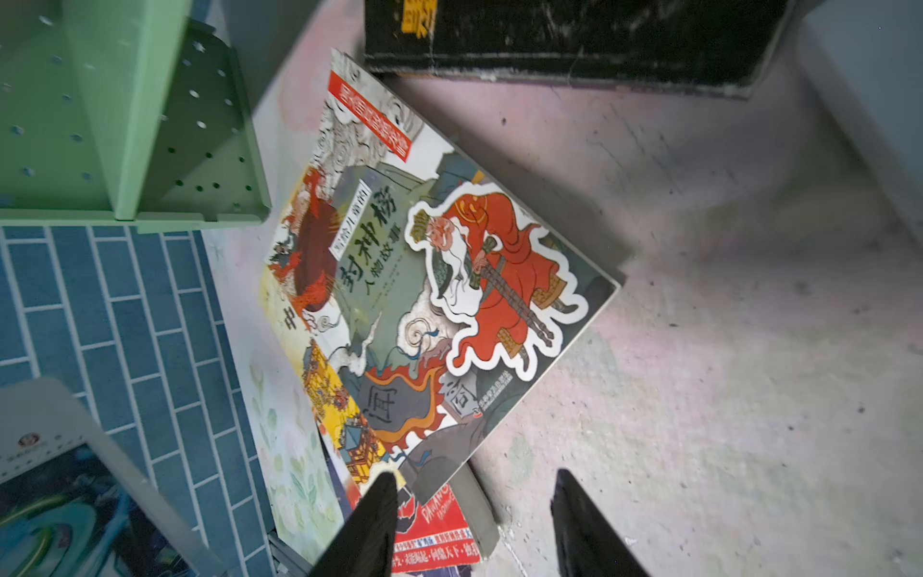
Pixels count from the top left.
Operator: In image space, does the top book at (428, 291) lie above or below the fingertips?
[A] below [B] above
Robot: B
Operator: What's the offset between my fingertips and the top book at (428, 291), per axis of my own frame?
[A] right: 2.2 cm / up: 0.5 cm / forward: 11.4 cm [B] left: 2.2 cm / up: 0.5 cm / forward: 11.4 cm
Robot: B
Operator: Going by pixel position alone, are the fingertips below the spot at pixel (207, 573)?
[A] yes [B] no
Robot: B
